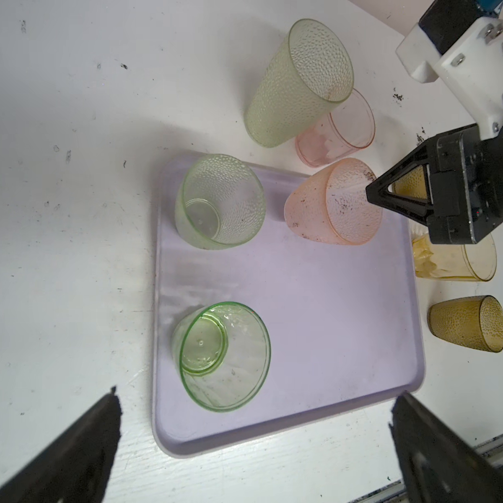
Prompt: Which direction in the picture, right or left, would the tall pale green tumbler @ (x=305, y=91) travel if it were pushed directly away from the gripper?
Response: right

Prompt: Does moving the pale lavender plastic tray @ (x=330, y=297) to the image centre require decreasing its x-coordinate?
Response: yes

